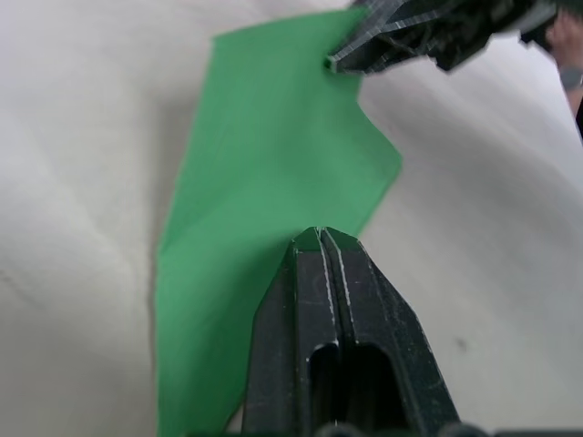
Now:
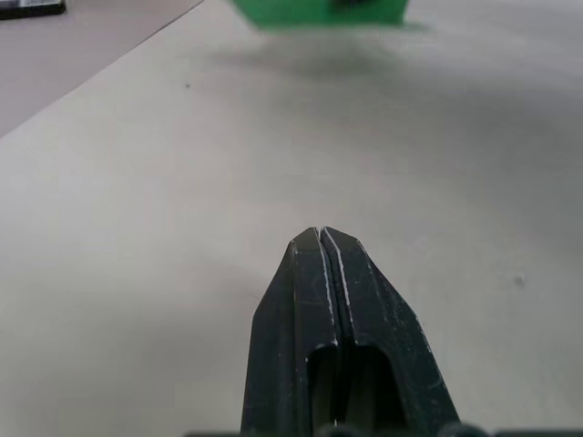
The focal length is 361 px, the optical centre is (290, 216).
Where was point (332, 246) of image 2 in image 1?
on the gripper
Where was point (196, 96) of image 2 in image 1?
out of view
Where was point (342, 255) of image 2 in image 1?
on the gripper
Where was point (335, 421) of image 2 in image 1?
on the gripper
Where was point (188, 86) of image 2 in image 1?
out of view
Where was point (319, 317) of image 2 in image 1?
on the gripper
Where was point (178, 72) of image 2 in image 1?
out of view
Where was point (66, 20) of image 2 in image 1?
out of view
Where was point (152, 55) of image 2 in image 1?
out of view
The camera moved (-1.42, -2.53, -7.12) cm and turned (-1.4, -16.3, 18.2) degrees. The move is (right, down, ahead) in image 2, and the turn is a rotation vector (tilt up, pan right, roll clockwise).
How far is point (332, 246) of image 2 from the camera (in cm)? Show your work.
Same point in image 1: it moves with the camera, so can't triangulate
Estimated depth ≈ 7.8 cm
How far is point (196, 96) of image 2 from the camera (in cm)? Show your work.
Same point in image 1: out of view, so can't triangulate
Estimated depth ≈ 24.0 cm
